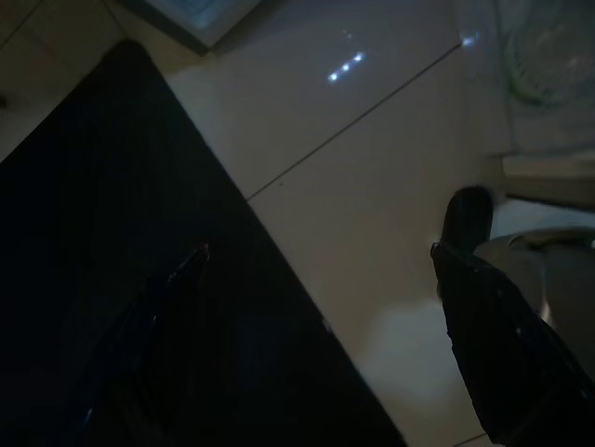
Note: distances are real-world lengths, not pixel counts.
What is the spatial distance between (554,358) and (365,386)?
66.0 centimetres

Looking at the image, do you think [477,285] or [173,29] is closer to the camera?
[477,285]

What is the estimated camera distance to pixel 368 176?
62.4cm

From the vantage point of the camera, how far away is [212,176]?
0.678 meters

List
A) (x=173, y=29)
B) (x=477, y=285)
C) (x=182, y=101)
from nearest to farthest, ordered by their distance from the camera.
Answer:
(x=477, y=285), (x=173, y=29), (x=182, y=101)

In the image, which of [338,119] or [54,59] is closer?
[338,119]

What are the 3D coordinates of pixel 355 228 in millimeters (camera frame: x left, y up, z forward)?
(-99, -6, 639)

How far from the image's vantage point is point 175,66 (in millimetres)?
665

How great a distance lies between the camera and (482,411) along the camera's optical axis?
0.086 metres

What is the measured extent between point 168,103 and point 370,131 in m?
0.373

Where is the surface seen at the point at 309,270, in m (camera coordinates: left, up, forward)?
(-0.020, -0.081, 0.663)

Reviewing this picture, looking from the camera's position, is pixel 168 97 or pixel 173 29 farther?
pixel 168 97

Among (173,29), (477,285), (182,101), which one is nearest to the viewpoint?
(477,285)

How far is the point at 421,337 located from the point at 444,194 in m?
0.247

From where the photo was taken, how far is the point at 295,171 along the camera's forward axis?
25.52 inches

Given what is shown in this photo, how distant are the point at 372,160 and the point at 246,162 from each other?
0.719 ft

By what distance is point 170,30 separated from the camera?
540mm

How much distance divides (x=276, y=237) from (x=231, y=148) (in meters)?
0.179

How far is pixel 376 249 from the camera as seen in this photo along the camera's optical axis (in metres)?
0.635

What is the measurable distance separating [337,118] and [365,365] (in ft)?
1.425

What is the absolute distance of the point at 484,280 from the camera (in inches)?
3.31

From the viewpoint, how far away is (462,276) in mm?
94

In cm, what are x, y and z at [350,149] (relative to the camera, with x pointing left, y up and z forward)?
(-8.8, 12.7, 62.5)
